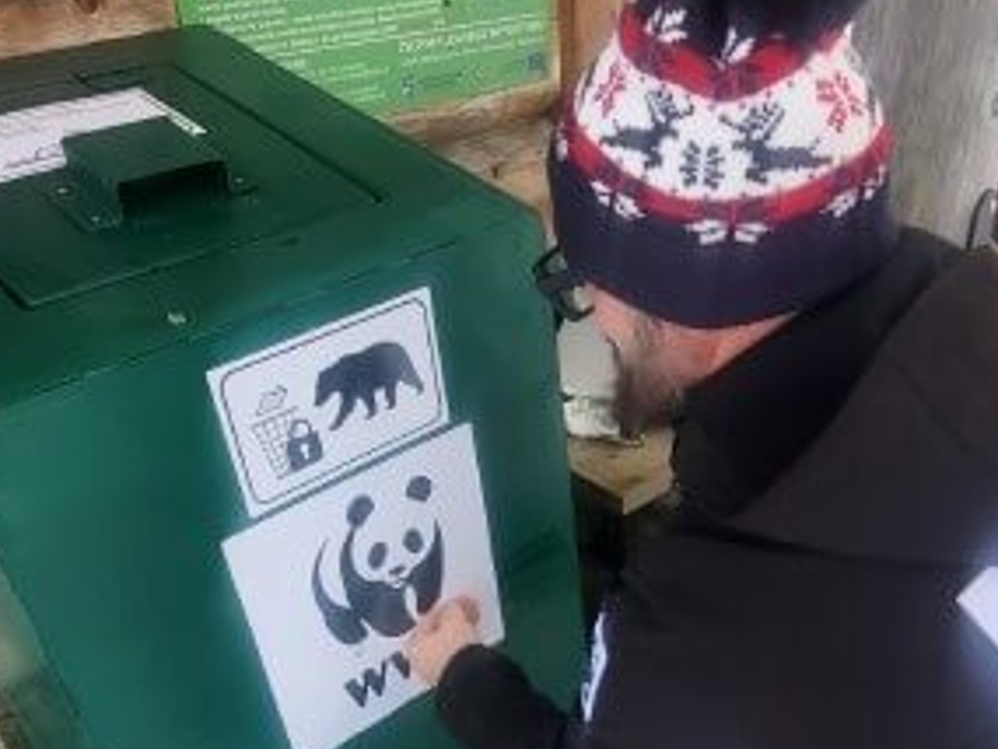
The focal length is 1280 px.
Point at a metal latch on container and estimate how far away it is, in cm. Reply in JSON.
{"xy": [141, 173], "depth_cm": 105.7}
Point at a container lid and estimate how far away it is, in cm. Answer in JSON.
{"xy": [99, 176], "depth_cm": 106.0}
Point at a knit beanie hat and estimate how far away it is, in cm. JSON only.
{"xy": [733, 110], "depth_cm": 95.4}
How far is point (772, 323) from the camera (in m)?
1.00
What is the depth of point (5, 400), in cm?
89.7
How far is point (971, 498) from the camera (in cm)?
87.8
